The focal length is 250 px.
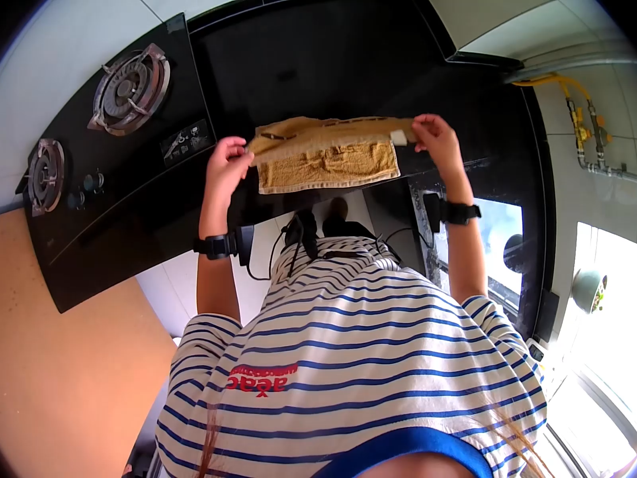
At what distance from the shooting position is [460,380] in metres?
0.152

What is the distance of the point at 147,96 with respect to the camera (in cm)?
34.1

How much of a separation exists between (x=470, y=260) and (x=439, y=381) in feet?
0.883

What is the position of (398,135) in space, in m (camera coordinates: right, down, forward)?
(0.140, -0.184, 0.389)

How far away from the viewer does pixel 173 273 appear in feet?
4.484

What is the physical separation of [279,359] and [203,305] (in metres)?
0.231

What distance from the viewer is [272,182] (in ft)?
1.753

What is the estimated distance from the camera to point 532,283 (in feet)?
2.423

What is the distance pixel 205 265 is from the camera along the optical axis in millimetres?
354

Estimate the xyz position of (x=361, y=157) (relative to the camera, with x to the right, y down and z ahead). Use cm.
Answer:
(9.8, -18.9, 53.6)

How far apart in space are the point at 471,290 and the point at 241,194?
672 millimetres

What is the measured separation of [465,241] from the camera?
356 mm

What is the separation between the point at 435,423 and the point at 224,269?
346mm

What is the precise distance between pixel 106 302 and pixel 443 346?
1.500 m

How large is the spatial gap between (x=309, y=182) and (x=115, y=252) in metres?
0.509

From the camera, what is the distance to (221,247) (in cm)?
35.9

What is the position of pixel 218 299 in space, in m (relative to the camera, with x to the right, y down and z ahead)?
(-0.158, 0.094, 0.356)

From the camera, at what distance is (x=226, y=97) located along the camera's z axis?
57.0 cm
